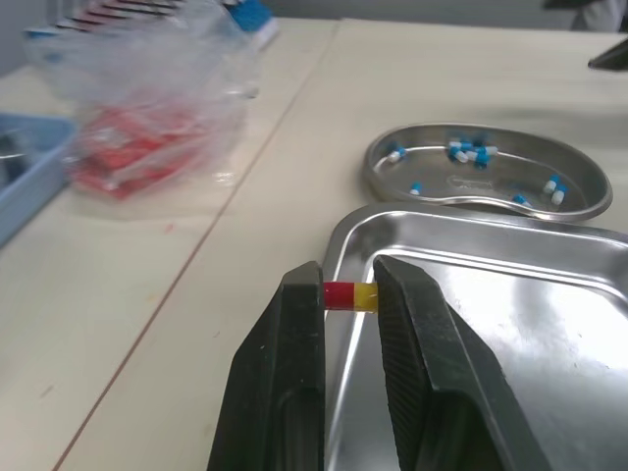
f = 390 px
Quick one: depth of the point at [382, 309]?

It's 3.4 inches away.

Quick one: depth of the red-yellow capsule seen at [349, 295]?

It's 3.7 inches away.

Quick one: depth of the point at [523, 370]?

It's 7.9 inches away.

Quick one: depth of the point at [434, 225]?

It's 10.3 inches away.

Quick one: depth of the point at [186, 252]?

It's 10.6 inches away.

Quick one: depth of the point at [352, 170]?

It's 12.9 inches away.

